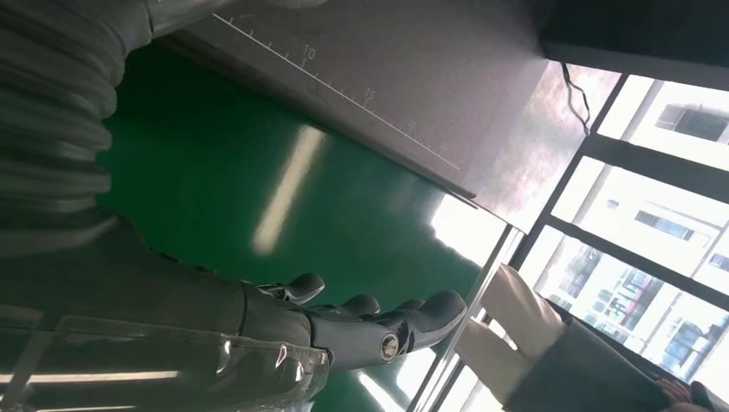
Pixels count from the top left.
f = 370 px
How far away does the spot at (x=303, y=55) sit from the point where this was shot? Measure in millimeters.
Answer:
Around 176 millimeters
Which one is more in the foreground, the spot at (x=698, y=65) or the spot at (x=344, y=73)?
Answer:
The spot at (x=344, y=73)
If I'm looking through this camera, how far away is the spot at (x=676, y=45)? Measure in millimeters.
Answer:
Around 252 millimeters
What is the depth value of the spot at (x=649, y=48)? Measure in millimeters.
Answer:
Around 263 millimeters
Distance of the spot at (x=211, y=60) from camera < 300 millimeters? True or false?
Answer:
True
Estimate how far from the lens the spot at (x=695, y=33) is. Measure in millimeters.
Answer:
Around 244 millimeters
